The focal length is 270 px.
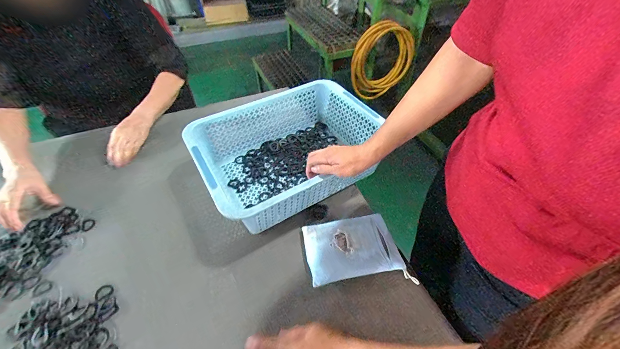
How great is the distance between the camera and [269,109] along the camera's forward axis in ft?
2.24

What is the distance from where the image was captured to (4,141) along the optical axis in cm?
65.5

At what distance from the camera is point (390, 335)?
1.414 ft

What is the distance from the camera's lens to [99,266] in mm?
495

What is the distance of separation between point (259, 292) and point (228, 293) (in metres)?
0.06

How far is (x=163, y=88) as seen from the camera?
31.81 inches

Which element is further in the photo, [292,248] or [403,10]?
[403,10]

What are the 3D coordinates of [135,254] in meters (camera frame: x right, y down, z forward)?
(-0.331, 0.152, 0.516)

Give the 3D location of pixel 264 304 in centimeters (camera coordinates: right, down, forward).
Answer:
(-7.8, 22.4, 47.2)

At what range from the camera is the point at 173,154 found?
2.438ft

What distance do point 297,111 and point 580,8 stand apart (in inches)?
21.55

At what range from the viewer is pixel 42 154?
28.40 inches

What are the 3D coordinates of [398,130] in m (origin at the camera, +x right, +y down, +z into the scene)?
(0.141, -0.071, 0.435)

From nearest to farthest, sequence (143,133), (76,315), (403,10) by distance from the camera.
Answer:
(76,315), (143,133), (403,10)

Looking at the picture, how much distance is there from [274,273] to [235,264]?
7.4 cm

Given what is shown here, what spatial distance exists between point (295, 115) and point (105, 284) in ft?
1.77

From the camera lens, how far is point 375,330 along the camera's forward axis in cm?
44.0

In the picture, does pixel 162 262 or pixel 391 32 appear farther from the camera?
pixel 391 32

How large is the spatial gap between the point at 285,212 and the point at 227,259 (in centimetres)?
14.0

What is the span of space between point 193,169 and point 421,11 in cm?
147.4

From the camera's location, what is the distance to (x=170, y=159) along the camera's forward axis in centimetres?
72.8

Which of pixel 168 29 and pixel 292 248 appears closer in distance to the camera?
pixel 292 248

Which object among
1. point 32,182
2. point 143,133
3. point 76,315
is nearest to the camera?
point 76,315
